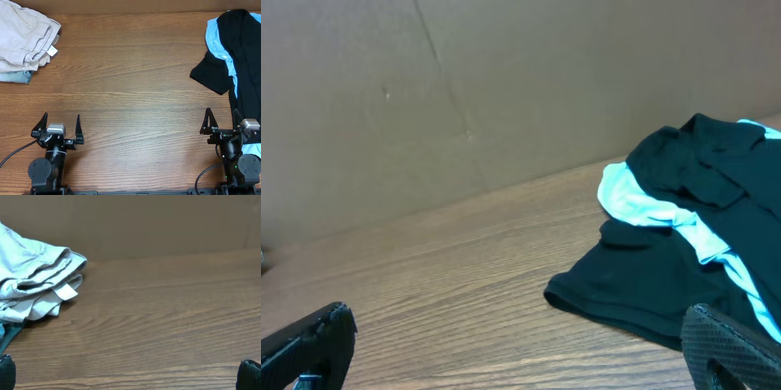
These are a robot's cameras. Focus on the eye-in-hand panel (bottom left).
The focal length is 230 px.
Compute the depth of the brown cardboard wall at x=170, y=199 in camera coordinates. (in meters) about 0.538 m
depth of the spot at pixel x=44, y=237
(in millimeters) about 567 mm
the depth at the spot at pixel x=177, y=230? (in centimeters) about 58.3 cm
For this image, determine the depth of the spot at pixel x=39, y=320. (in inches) about 16.0 in
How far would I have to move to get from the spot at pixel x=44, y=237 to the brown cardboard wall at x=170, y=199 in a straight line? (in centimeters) about 31.8 cm
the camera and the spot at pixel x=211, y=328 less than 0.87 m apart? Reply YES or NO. YES
